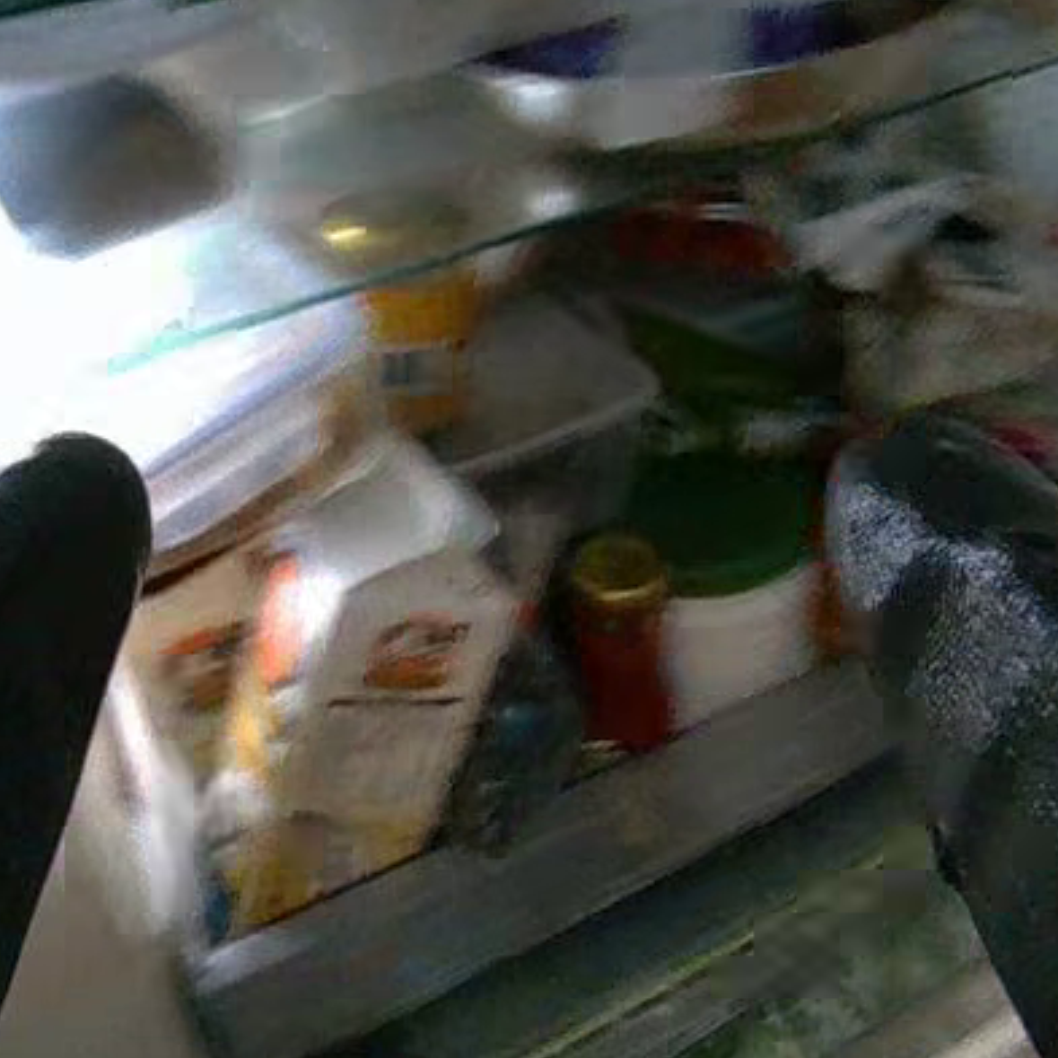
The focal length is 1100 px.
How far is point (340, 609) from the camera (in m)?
0.364
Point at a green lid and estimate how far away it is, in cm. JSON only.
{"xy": [725, 572], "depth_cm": 45.4}
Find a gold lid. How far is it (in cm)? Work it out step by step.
Pixel: (620, 566)
Endpoints: (572, 570), (663, 570)
Apparent size = 663 - 572 = 91 px
Physical size ~ 3.6 cm
Distance from the camera = focal length * physical size / apparent size = 1100 * 3.6 / 91 = 43.5 cm
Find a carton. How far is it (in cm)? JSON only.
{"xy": [359, 693], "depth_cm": 38.2}
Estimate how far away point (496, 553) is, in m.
0.406
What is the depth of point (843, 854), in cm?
52.8
